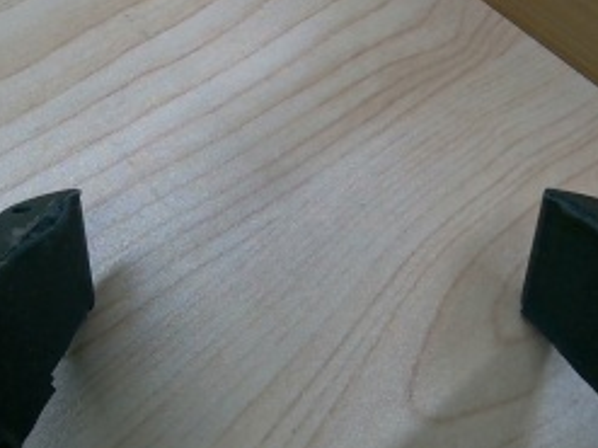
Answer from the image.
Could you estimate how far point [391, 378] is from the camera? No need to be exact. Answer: Estimated at 4 inches.
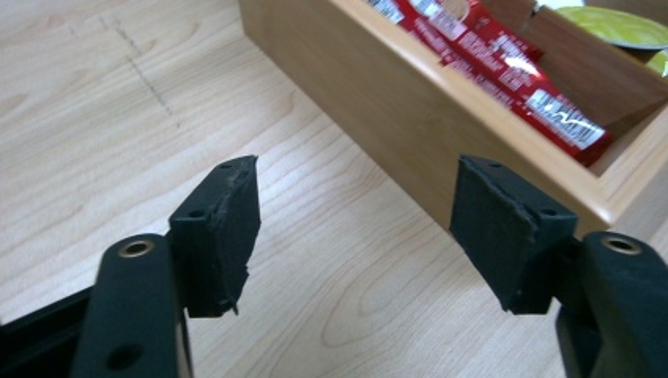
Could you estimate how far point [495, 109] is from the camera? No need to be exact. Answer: Estimated at 5 inches.
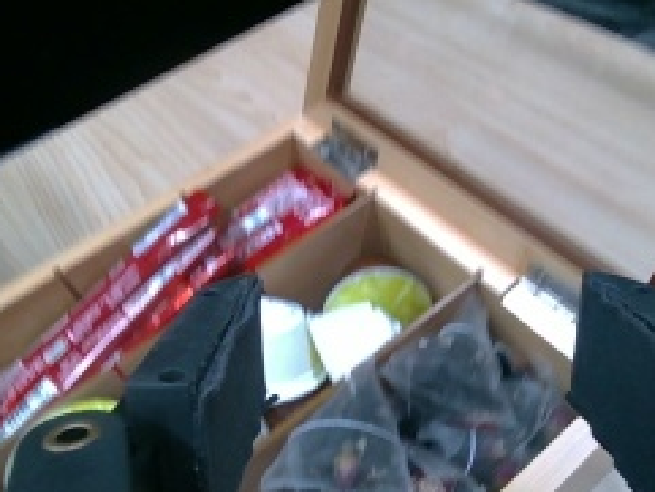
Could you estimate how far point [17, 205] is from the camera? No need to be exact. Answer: Estimated at 18 inches.
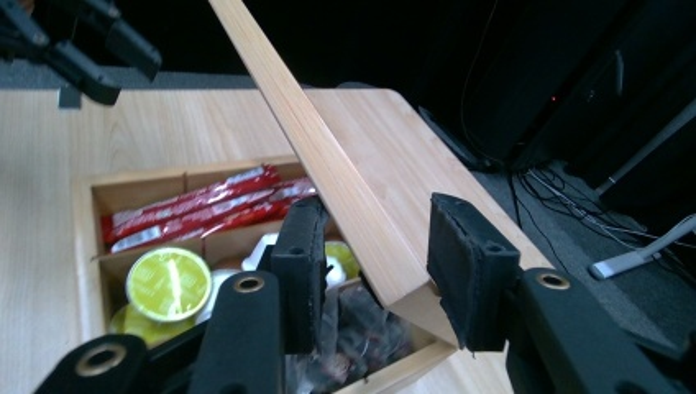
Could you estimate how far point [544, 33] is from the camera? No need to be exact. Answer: Estimated at 53 inches.
